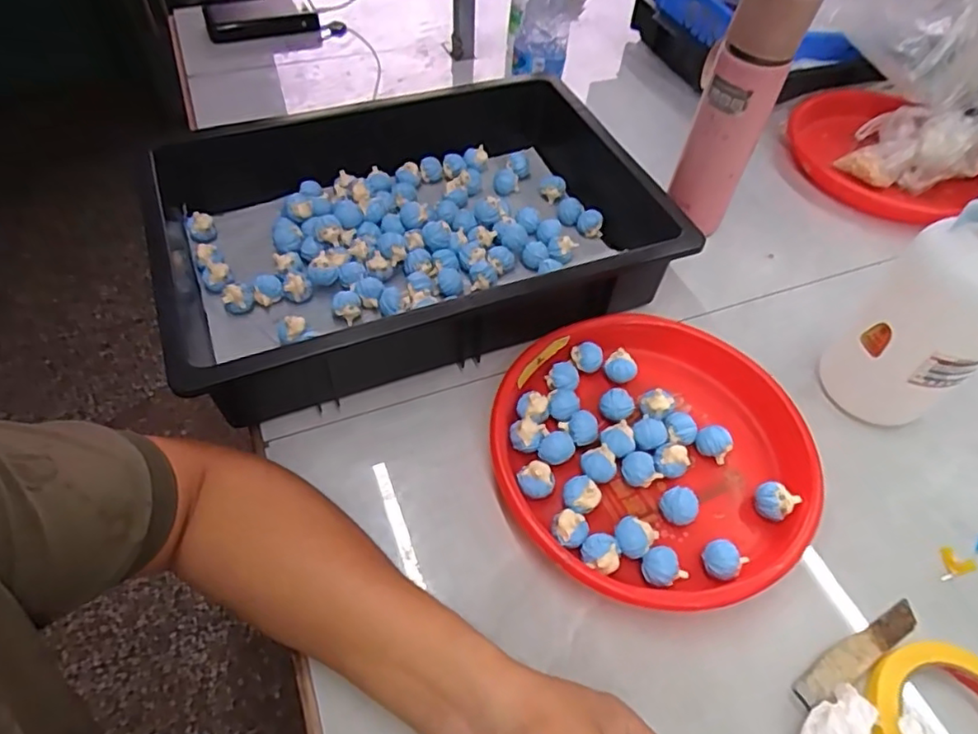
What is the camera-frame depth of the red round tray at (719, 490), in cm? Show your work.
Edge pixels: (492, 461), (821, 461)
Actual size across the line of sight ~ 26.6 cm
Apparent size = 821 - 492 = 329 px
Focal length ~ 600 px
Distance = focal length * actual size / apparent size = 600 * 26.6 / 329 = 48.5 cm
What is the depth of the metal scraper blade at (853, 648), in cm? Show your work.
Edge pixels: (797, 697), (915, 618)
Actual size across the line of sight ~ 9.9 cm
Apparent size = sqrt((915 - 797)**2 + (697 - 618)**2) = 142 px
Distance = focal length * actual size / apparent size = 600 * 9.9 / 142 = 41.8 cm
